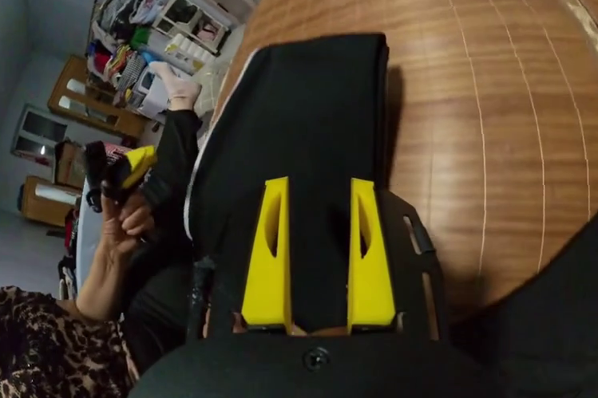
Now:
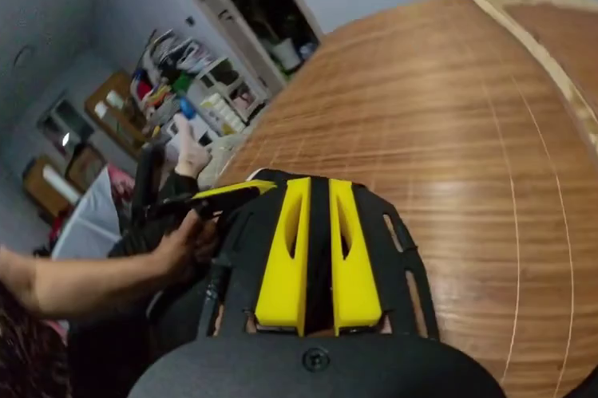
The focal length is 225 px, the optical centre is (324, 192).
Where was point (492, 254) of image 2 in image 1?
[504, 84]
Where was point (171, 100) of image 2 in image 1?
[134, 58]
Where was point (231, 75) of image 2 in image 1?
[188, 11]
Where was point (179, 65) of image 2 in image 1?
[131, 20]
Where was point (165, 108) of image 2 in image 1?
[130, 68]
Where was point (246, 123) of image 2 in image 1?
[216, 53]
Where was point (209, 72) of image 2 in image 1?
[165, 16]
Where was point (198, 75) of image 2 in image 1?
[154, 23]
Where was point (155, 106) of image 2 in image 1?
[119, 70]
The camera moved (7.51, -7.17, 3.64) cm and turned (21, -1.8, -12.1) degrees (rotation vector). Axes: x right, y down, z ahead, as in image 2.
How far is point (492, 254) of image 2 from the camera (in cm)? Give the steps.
In image 1: (504, 84)
Lens distortion: too large to triangulate
Estimated depth ≈ 20.0 cm
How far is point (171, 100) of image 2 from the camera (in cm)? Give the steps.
In image 1: (134, 58)
Lens distortion: too large to triangulate
Estimated depth ≈ 214.5 cm
